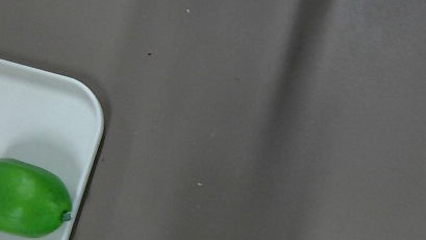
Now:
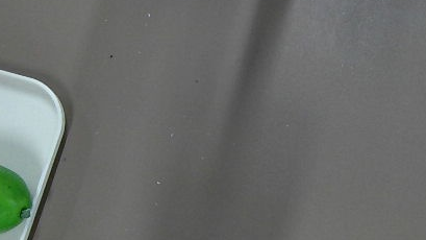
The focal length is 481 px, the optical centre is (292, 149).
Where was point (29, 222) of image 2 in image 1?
[69, 225]
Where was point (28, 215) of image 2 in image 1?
[69, 218]
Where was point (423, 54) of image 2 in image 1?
out of view
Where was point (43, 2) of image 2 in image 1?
out of view
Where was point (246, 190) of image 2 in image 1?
[289, 192]
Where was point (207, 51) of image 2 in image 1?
[248, 48]
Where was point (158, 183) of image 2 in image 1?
[199, 184]
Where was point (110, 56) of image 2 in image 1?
[148, 54]
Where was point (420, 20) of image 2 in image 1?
out of view
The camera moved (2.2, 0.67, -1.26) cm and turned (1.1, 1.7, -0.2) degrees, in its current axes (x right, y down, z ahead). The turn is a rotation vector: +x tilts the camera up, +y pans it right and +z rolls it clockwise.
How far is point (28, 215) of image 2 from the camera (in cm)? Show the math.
In image 1: (69, 218)
Lens distortion: small
Without the rotation = (69, 218) rotated by (-1.1, -1.7, 0.2) degrees = (50, 228)
Parallax in x = 50 - 28 = 22 px
Pixels from centre = 50 - 292 = -242 px
Depth = (focal length * move right - pixels from centre * move ahead) / parallax = (481 * 2.2 - (-242) * (-1.26)) / 22 = (1058.2 - 304.92) / 22 = 753.28 / 22 = 34.2 cm
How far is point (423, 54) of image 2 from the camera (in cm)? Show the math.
In image 1: out of view, so can't triangulate
Estimated depth ~ 36.8 cm
